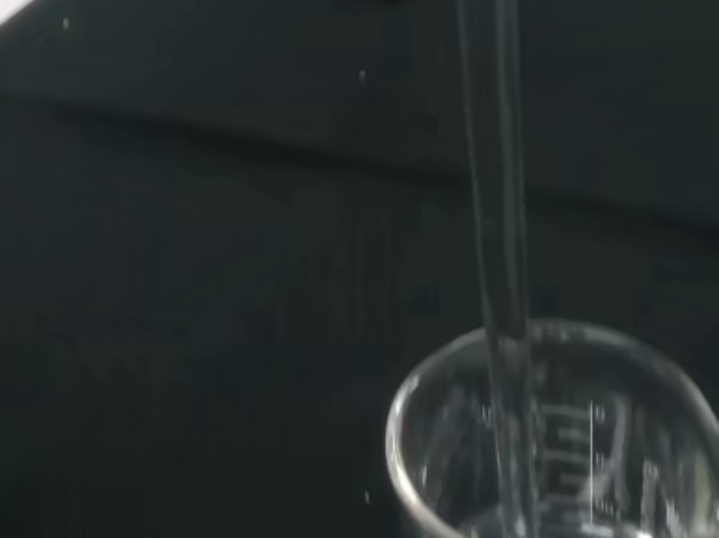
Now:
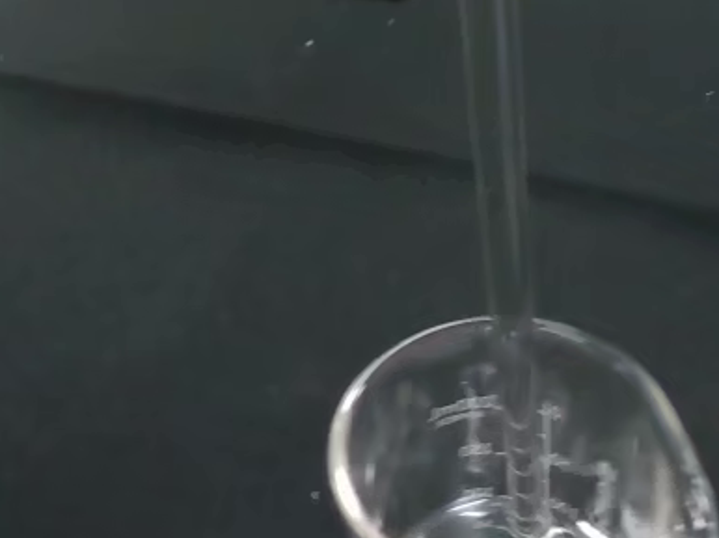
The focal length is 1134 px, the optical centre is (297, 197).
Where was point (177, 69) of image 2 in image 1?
[236, 100]
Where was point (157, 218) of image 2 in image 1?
[217, 240]
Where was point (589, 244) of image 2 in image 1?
[635, 268]
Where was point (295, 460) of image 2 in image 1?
[349, 468]
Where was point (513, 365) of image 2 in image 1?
[559, 369]
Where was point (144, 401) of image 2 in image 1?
[204, 410]
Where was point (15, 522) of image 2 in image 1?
[83, 521]
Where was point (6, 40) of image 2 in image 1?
[73, 72]
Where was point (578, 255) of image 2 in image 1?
[624, 279]
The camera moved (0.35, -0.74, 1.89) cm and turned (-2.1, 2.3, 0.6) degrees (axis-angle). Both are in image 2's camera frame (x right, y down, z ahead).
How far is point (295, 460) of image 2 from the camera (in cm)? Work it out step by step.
In image 1: (349, 468)
Lens distortion: small
Without the rotation = (349, 468) rotated by (2.1, -2.3, -0.6) degrees = (306, 424)
Shift in y = 424 - 460 = -36 px
Pixels from centre = 424 - 197 = 227 px
Depth = (focal length * move down - pixels from centre * move ahead) / shift = (1134 * (-0.74) - 227 * 1.89) / (-36) = (-839.16 - 429.03) / (-36) = -1268.19 / (-36) = 35.2 cm
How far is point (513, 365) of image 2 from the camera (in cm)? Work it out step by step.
In image 1: (559, 369)
Lens distortion: small
Without the rotation = (559, 369) rotated by (2.1, -2.3, -0.6) degrees = (512, 323)
Shift in y = 323 - 365 = -42 px
Pixels from centre = 323 - 197 = 126 px
Depth = (focal length * move down - pixels from centre * move ahead) / shift = (1134 * (-0.74) - 126 * 1.89) / (-42) = (-839.16 - 238.14) / (-42) = -1077.3 / (-42) = 25.6 cm
